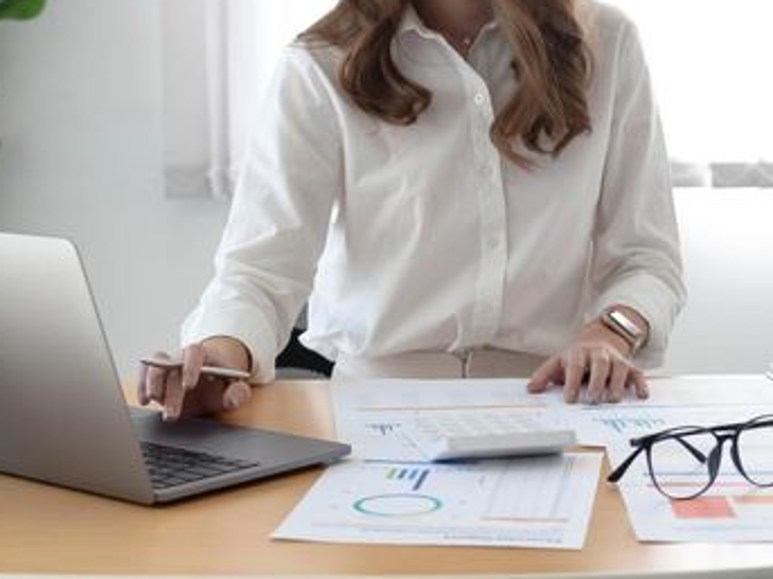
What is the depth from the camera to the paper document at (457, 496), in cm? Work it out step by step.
Edges: (294, 506), (594, 504)
Actual span across the view ≈ 23.2 cm
Span in the image = √((594 - 294)² + (506 - 504)²) = 300 px
Focal length ≈ 1820 px
Distance = focal length · actual span / span in the image = 1820 · 23.2 / 300 = 140.7 cm
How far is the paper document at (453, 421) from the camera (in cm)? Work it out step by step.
Edges: (333, 421), (573, 421)
Actual span across the view ≈ 23.4 cm
Span in the image = 573 - 333 = 240 px
Distance = focal length · actual span / span in the image = 1820 · 23.4 / 240 = 177.4 cm
